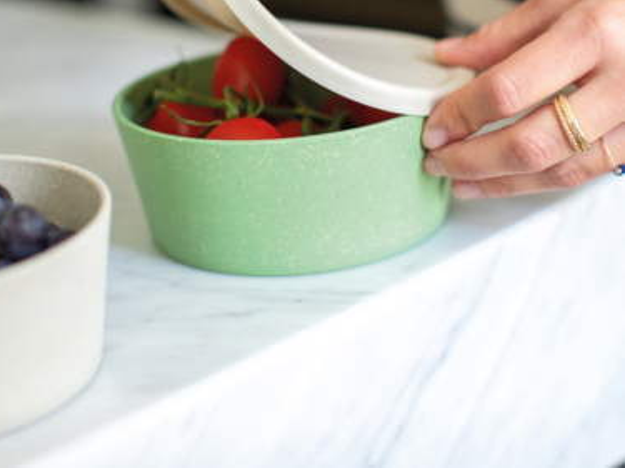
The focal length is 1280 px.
When you look at this picture and think about how far things are from the camera, which would you say is nearer, the point at (x=565, y=157) or the dark purple grape seen at (x=20, y=232)?
=> the dark purple grape seen at (x=20, y=232)
What depth does the camera see the gold ring seen at (x=565, y=127) at? Roughly is fine.
=> ~51 cm
Find the distance between the gold band ring seen at (x=570, y=122) and the camera. Roughly is fine.
=> ~51 cm
Roughly how far is the gold ring seen at (x=565, y=127) from the green bowl seen at (x=280, y=190) in the actual scene? Roughly is fine.
=> ~12 cm
